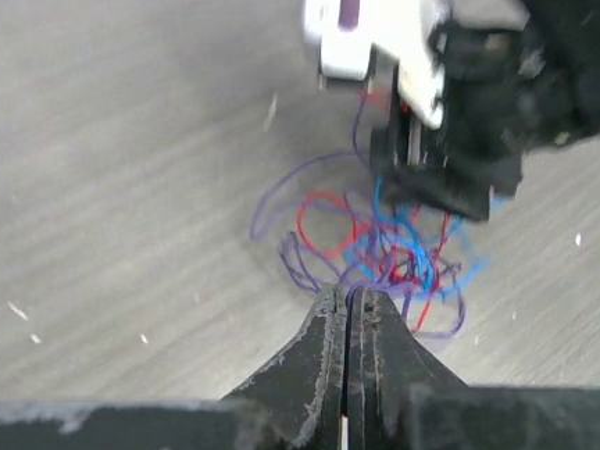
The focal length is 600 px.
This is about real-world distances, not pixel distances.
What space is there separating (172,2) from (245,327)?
21.4cm

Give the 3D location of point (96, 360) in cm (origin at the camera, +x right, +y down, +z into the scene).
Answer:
(-11.2, 7.5, 34.7)

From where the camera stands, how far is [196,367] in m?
0.36

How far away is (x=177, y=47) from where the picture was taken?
393 mm

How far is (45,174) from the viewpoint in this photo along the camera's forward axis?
0.36 metres

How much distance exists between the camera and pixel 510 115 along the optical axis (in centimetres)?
26.7

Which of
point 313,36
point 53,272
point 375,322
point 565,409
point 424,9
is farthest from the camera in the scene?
point 53,272

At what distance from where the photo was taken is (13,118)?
0.36 meters

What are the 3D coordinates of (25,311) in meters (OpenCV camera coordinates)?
(-0.148, 0.047, 0.345)

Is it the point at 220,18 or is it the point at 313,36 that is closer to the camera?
the point at 313,36

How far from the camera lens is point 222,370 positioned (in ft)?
1.18

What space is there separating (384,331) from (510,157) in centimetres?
21.7

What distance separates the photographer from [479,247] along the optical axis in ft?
1.34

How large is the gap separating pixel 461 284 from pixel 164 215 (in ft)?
0.65

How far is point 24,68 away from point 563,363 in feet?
1.30

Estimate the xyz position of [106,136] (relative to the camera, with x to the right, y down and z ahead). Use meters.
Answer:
(-0.114, -0.053, 0.373)

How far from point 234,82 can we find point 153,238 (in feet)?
0.37

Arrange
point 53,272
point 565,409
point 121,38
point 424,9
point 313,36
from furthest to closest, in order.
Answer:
point 121,38, point 53,272, point 424,9, point 313,36, point 565,409

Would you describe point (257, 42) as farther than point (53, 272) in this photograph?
Yes

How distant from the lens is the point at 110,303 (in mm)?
355

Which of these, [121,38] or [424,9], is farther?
[121,38]

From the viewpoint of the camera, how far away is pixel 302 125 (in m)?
0.40

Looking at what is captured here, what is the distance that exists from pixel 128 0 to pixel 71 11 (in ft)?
0.11
